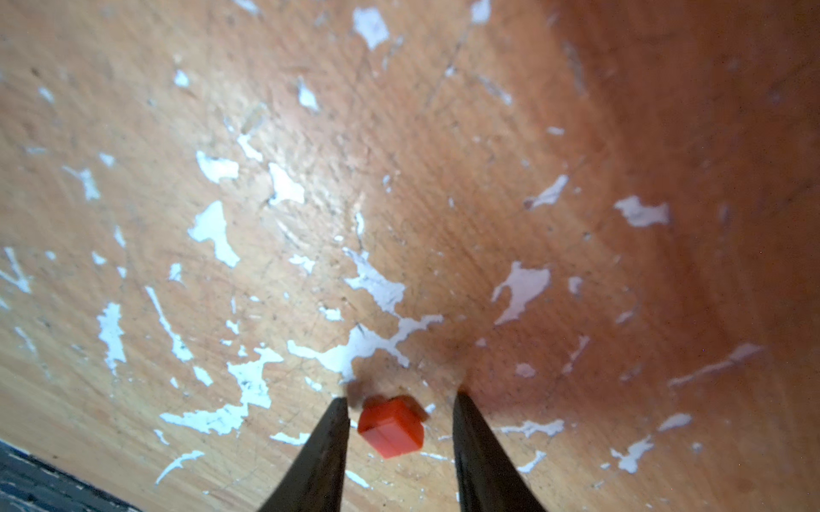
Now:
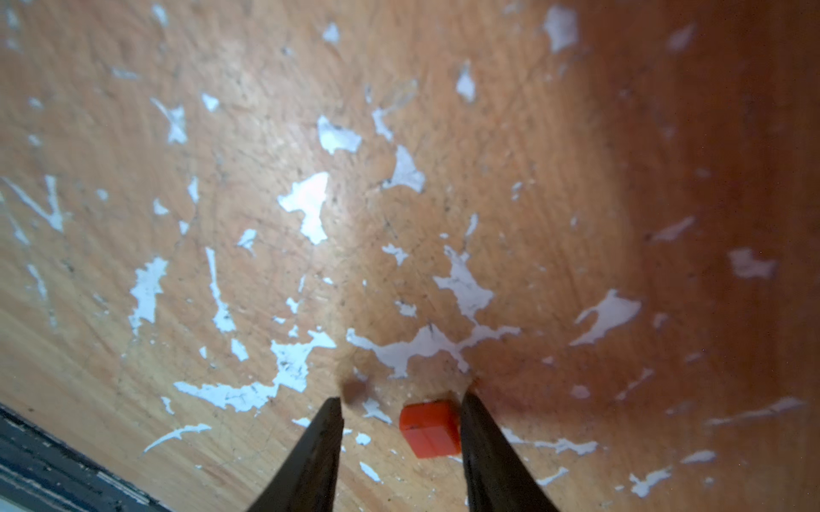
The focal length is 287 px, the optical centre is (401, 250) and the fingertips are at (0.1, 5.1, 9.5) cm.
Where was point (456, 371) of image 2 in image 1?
[399, 367]
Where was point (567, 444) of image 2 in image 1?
[533, 426]
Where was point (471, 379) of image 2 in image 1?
[415, 373]
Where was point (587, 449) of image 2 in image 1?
[556, 429]
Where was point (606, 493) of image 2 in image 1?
[593, 472]
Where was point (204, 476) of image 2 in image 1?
[214, 501]
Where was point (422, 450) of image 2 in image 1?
[385, 450]
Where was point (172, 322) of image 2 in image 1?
[140, 359]
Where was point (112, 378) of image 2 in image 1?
[109, 418]
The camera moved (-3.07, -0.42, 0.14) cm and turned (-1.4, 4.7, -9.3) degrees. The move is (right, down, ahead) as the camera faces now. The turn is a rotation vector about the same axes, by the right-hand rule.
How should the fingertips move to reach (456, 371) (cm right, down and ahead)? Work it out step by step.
Same point in image 1: (399, 367)
Lens distortion: small
Without the rotation = (399, 367) rotated by (1.4, -4.7, 9.3) degrees = (357, 356)
Shift in x = 357 - 456 = -99 px
Pixels from centre = 357 - 401 = -44 px
Depth = (focal length * move right - pixels from centre * move ahead) / shift = (287 * (-3.07) - (-44) * 0.14) / (-99) = (-881.09 - (-6.16)) / (-99) = -874.93 / (-99) = 8.8 cm
Right of the camera: about 1.7 cm
Down from the camera: about 3.5 cm
From the fingertips = (right, down, depth) - fingertips = (1.7, 3.5, 8.8) - (0.1, 5.1, 9.5) = (1.6, -1.6, -0.7) cm
Would the fingertips close on that exact spot? maybe
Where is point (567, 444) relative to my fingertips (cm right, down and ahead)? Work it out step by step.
Same point in image 1: (533, 426)
Lens distortion: small
Without the rotation = (533, 426) rotated by (1.4, -4.7, 9.3) degrees = (476, 428)
Shift in x = 476 - 567 = -91 px
Pixels from centre = 476 - 401 = 75 px
Depth = (focal length * move right - pixels from centre * move ahead) / shift = (287 * (-3.07) - 75 * 0.14) / (-91) = (-881.09 - 10.5) / (-91) = -891.59 / (-91) = 9.8 cm
Right of the camera: about 5.7 cm
Down from the camera: about 6.2 cm
From the fingertips = (right, down, depth) - fingertips = (5.7, 6.2, 9.8) - (0.1, 5.1, 9.5) = (5.6, 1.1, 0.3) cm
Would the fingertips close on that exact spot? no
